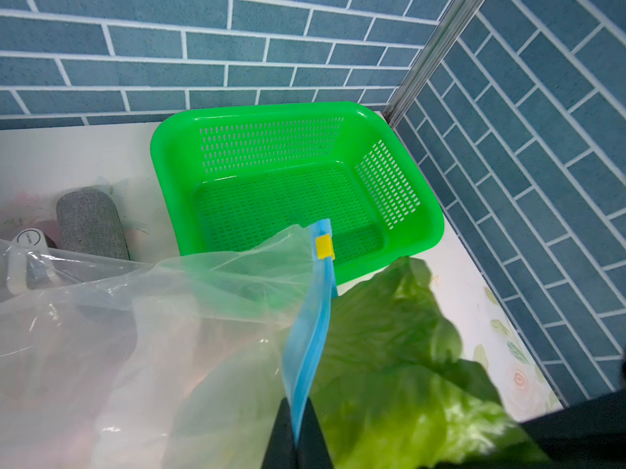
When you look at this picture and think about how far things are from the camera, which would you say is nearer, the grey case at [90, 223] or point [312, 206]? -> The grey case at [90, 223], by the look of it.
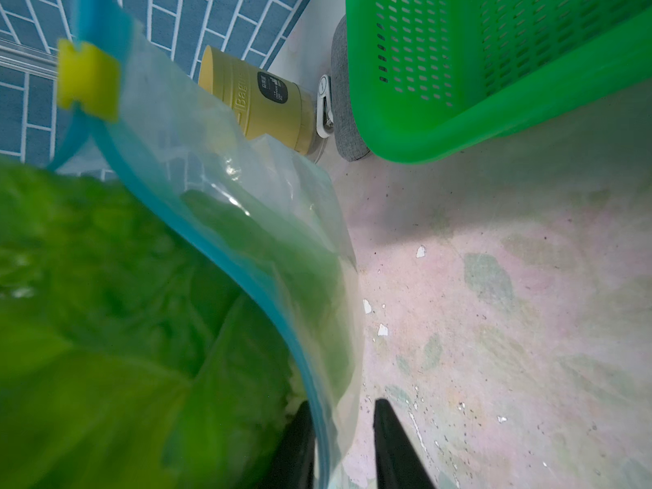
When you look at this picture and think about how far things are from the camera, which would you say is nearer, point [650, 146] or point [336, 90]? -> Point [650, 146], by the look of it.
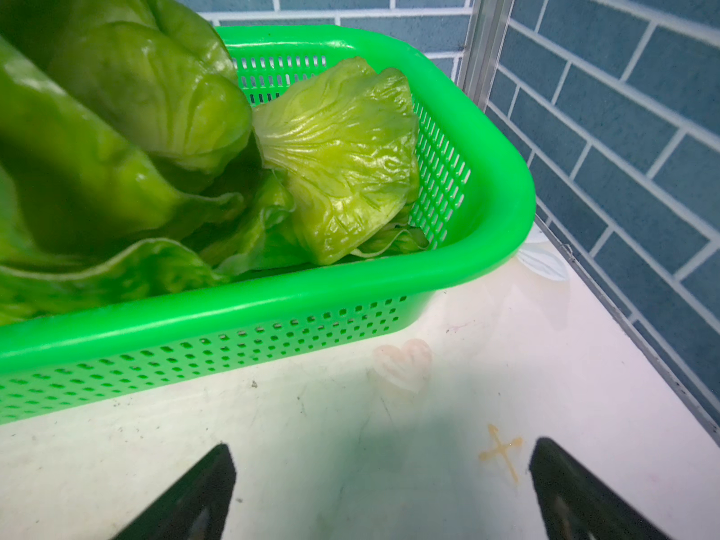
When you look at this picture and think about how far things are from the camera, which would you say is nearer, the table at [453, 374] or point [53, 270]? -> Point [53, 270], by the look of it.
